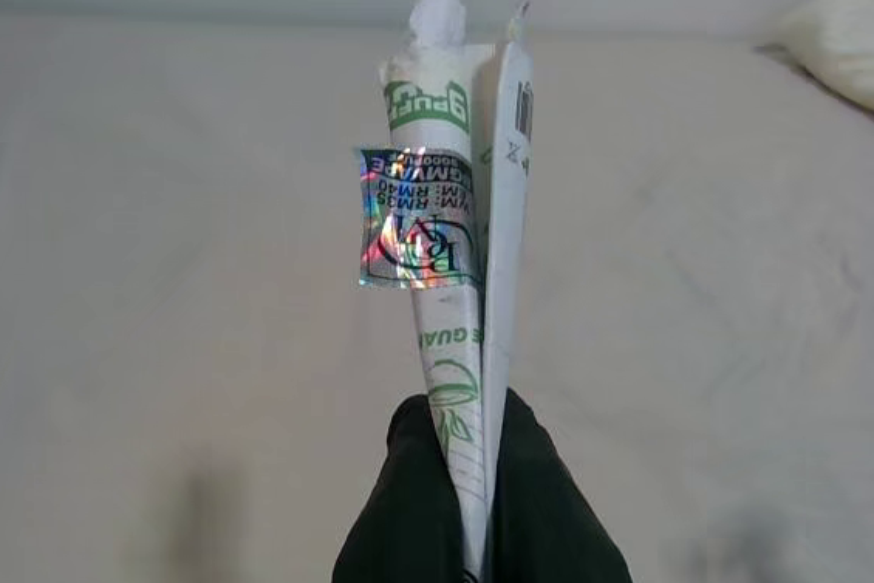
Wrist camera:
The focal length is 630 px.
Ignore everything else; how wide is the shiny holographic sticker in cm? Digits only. 1.6
